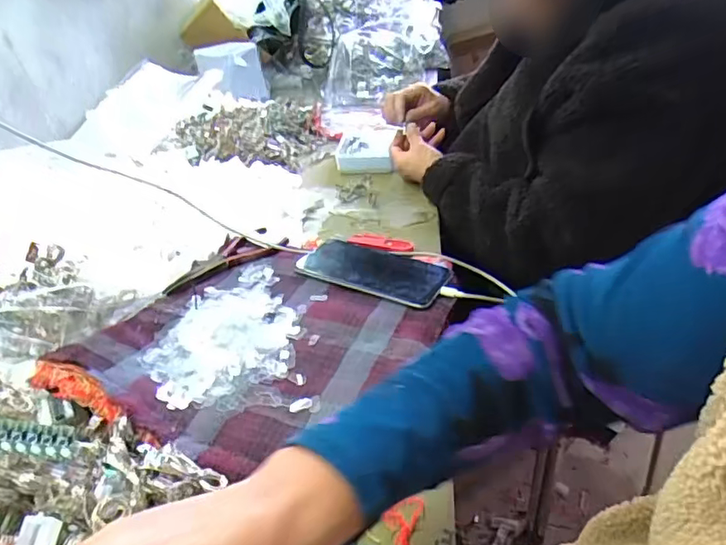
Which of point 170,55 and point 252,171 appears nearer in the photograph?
point 252,171

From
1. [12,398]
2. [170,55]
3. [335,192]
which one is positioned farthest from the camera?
[170,55]

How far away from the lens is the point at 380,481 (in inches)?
10.10

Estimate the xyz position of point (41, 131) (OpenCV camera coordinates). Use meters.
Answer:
(-0.551, -0.242, 0.961)

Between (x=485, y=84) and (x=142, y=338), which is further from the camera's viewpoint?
(x=485, y=84)

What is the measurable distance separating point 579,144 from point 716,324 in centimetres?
38.2

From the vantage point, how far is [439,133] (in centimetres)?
86.8

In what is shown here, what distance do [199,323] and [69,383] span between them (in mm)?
131

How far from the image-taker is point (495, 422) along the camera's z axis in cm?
30.2

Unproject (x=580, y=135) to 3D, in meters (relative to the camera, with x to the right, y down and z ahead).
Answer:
(0.243, -0.152, 0.614)

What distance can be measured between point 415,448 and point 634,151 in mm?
477

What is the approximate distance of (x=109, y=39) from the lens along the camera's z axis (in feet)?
3.914

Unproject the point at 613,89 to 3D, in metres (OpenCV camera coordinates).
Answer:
(0.268, -0.195, 0.589)

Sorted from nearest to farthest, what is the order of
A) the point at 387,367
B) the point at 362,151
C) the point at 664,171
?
the point at 387,367 < the point at 664,171 < the point at 362,151

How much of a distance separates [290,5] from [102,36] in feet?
1.850

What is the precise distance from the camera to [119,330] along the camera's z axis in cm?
52.4

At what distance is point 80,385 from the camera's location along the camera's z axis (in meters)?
0.426

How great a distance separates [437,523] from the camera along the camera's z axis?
0.365 metres

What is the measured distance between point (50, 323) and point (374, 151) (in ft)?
1.883

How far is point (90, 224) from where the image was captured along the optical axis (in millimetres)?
734

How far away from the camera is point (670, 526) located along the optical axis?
10.53 inches

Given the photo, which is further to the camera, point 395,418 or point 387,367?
point 387,367

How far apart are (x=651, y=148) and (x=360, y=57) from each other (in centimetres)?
100.0
